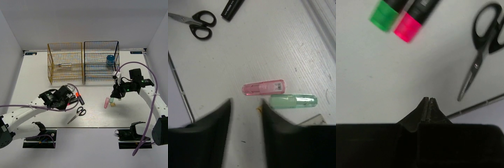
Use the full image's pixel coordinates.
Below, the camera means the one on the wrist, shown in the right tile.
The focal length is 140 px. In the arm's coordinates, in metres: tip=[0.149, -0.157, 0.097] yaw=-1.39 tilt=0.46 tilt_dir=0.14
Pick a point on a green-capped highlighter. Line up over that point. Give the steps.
Green-capped highlighter: at (383, 15)
Where the gripper would land: (430, 74)
Error right in the image ≈ -0.060 m
Error up in the image ≈ 0.086 m
Image right, in the arm's axes = (cos(yaw), sin(yaw)) = (cos(-1.39), sin(-1.39)) = (0.180, -0.984)
Image up, in the arm's axes = (-sin(yaw), cos(yaw)) = (0.984, 0.180)
Move = error right * image right + error up * image up = -0.060 * (0.180, -0.984) + 0.086 * (0.984, 0.180) = (0.074, 0.075) m
New position = tip + move = (0.149, -0.157) + (0.074, 0.075) = (0.223, -0.082) m
Length of the move = sqrt(0.074^2 + 0.075^2) = 0.105 m
Lined up before the move (within 0.02 m)? 0.105 >= 0.02, so no
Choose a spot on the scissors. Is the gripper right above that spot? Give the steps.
Scissors: at (478, 63)
Where the gripper would land: (430, 74)
Error right in the image ≈ 0.075 m
Error up in the image ≈ 0.021 m
Image right, in the arm's axes = (cos(yaw), sin(yaw)) = (cos(-1.39), sin(-1.39)) = (0.180, -0.984)
Image up, in the arm's axes = (-sin(yaw), cos(yaw)) = (0.984, 0.180)
Move = error right * image right + error up * image up = 0.075 * (0.180, -0.984) + 0.021 * (0.984, 0.180) = (0.034, -0.070) m
New position = tip + move = (0.149, -0.157) + (0.034, -0.070) = (0.183, -0.227) m
Length of the move = sqrt(0.034^2 + (-0.070)^2) = 0.078 m
Lined up (within 0.02 m)? 0.078 >= 0.02, so no
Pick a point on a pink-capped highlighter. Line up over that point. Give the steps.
Pink-capped highlighter: at (407, 29)
Where the gripper would land: (430, 74)
Error right in the image ≈ -0.030 m
Error up in the image ≈ 0.070 m
Image right, in the arm's axes = (cos(yaw), sin(yaw)) = (cos(-1.39), sin(-1.39)) = (0.180, -0.984)
Image up, in the arm's axes = (-sin(yaw), cos(yaw)) = (0.984, 0.180)
Move = error right * image right + error up * image up = -0.030 * (0.180, -0.984) + 0.070 * (0.984, 0.180) = (0.063, 0.042) m
New position = tip + move = (0.149, -0.157) + (0.063, 0.042) = (0.212, -0.115) m
Length of the move = sqrt(0.063^2 + 0.042^2) = 0.076 m
Lined up before the move (within 0.02 m)? 0.076 >= 0.02, so no
